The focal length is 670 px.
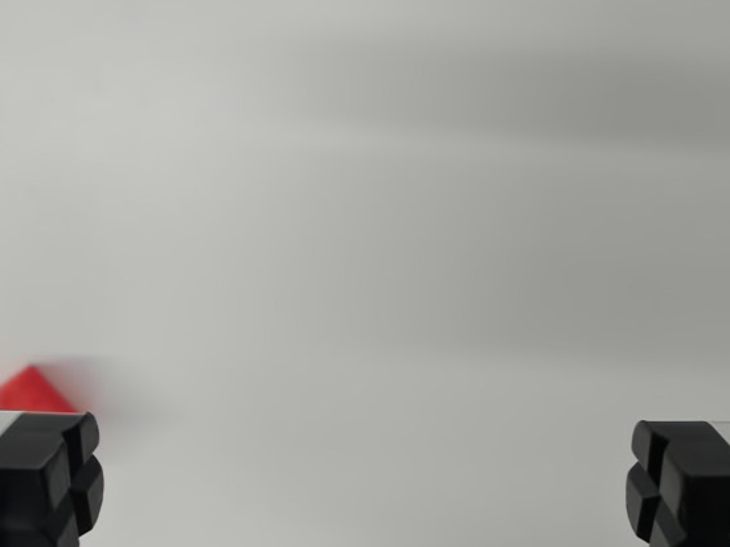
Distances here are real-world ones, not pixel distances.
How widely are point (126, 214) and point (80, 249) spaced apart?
0.04m

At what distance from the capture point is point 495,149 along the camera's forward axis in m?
0.41

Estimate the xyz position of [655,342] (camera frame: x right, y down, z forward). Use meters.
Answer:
(0.195, 0.047, 0.449)

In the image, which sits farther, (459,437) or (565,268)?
(459,437)

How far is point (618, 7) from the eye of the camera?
15.30 inches

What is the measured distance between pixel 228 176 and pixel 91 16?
117 mm

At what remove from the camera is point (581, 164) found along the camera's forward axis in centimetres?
41.4

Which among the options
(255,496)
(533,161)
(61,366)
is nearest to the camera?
(533,161)

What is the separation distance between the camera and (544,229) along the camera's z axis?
42.6cm

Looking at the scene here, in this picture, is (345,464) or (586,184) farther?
(345,464)

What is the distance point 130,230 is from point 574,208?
0.28 meters

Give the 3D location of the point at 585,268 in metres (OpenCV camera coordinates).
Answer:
(0.143, -0.003, 0.434)

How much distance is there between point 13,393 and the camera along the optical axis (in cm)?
41.8

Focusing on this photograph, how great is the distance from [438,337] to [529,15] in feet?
0.68

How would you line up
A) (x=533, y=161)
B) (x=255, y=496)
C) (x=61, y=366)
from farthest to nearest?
1. (x=255, y=496)
2. (x=61, y=366)
3. (x=533, y=161)

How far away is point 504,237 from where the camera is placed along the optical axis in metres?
0.43

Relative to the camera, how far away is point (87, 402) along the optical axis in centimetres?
45.6

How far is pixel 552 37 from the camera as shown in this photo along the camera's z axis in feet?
1.29

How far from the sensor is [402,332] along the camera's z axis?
0.45 m

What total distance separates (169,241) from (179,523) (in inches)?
8.13

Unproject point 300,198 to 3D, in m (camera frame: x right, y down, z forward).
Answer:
(-0.040, -0.047, 0.419)

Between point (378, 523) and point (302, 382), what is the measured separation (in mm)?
123
